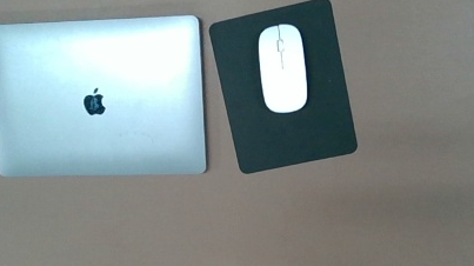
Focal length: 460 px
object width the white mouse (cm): 5.9
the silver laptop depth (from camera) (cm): 62.2
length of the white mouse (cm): 11.1
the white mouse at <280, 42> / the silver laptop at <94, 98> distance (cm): 26.3
